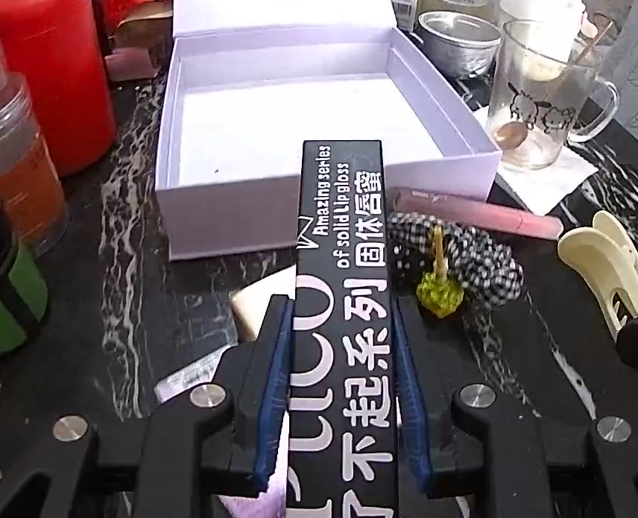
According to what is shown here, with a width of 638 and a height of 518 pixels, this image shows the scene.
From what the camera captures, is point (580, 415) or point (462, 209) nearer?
point (580, 415)

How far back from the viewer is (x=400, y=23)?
53.1 centimetres

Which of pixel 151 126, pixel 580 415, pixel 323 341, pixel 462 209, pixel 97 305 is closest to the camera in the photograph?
pixel 323 341

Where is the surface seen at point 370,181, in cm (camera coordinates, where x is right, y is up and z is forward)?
(1.5, 2.2, 13.0)

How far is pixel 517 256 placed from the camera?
29.5 centimetres

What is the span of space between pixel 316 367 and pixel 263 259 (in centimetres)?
18.7

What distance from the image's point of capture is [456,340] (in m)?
0.252

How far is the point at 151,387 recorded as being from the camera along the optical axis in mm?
227

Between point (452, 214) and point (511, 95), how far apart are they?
0.117 m

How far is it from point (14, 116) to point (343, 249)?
222 millimetres

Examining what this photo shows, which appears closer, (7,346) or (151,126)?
(7,346)

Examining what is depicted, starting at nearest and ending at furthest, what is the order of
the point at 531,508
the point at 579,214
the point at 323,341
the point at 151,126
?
the point at 531,508 → the point at 323,341 → the point at 579,214 → the point at 151,126

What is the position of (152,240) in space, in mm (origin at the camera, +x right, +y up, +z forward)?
(-112, 10, 293)

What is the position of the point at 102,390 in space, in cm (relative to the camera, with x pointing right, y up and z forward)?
(-11.7, -7.5, 22.3)

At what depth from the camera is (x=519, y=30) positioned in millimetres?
314

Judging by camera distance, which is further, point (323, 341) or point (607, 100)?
point (607, 100)

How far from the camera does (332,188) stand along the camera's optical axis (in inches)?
5.09

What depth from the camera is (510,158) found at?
1.141 feet

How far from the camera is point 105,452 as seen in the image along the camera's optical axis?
7.1 centimetres

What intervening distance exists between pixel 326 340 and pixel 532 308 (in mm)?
206

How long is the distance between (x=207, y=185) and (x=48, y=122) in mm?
153

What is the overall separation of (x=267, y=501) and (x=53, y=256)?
0.214 m

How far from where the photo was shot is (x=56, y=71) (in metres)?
0.265
